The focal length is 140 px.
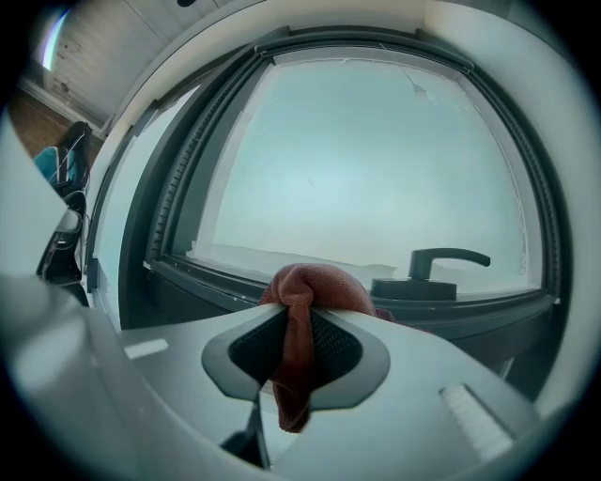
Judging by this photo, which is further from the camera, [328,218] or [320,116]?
[320,116]

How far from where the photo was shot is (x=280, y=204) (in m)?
0.23

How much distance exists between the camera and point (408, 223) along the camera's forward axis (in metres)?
0.18

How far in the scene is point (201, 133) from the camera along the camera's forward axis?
222 mm

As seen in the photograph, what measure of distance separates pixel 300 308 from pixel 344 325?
0.117ft

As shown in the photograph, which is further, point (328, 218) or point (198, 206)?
point (198, 206)

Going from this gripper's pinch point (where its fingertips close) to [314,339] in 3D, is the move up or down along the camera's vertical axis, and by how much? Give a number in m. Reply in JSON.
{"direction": "down", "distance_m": 0.022}

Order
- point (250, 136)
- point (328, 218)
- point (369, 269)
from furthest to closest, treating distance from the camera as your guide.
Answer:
point (250, 136)
point (328, 218)
point (369, 269)

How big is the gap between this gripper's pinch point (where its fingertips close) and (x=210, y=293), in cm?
9.7

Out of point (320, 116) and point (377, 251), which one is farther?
point (320, 116)

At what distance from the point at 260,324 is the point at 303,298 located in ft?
0.12

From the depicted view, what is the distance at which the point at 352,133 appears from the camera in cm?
22.3

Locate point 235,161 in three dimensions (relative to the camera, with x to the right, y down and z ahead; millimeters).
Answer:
(-142, -167, 271)

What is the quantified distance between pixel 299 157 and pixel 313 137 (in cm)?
5.4

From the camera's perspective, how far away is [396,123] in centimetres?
20.8

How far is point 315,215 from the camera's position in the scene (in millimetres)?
210

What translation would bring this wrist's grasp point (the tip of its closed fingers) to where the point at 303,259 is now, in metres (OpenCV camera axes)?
(0.011, -0.022, 0.095)

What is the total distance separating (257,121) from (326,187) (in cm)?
26.2

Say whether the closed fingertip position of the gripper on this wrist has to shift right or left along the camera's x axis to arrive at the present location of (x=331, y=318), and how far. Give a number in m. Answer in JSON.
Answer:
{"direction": "right", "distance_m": 0.026}

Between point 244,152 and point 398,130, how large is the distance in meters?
0.32

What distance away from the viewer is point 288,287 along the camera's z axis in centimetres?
9.9

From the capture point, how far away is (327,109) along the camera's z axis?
0.25 metres

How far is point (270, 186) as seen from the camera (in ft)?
0.78

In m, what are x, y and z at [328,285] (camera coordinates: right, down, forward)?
(0.019, 0.034, 0.097)

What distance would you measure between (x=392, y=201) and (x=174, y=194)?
1.206 ft

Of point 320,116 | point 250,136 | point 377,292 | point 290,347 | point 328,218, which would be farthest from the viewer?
point 250,136

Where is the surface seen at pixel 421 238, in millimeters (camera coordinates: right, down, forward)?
(175, 1, 170)
